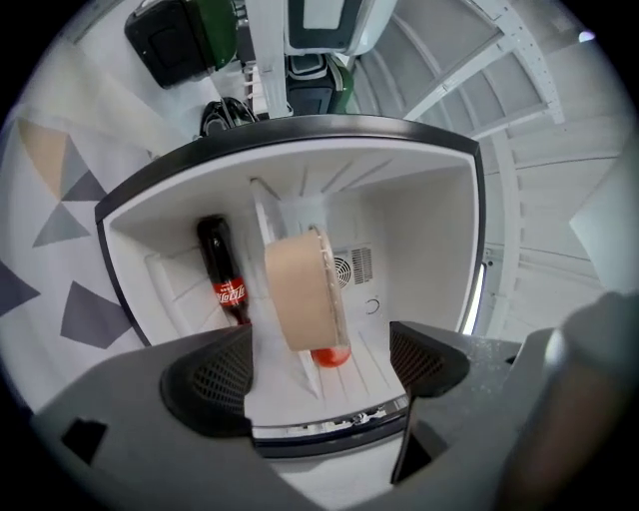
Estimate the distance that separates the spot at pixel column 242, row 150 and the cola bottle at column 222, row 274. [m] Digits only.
0.230
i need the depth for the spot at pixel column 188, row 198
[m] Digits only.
0.117
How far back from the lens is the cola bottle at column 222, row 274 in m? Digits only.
0.243
